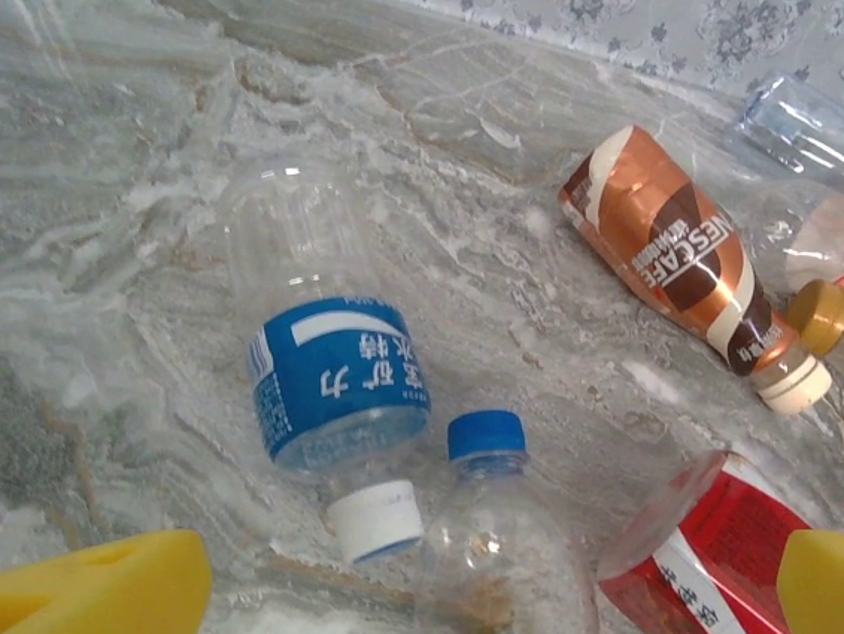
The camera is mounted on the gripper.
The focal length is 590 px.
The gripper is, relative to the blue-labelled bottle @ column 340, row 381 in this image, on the right.
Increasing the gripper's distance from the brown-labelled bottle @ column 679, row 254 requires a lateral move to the left.
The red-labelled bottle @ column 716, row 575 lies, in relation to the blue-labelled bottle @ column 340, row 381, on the right side of it in the image.
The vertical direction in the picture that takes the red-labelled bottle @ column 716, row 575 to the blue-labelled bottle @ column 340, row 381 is up.
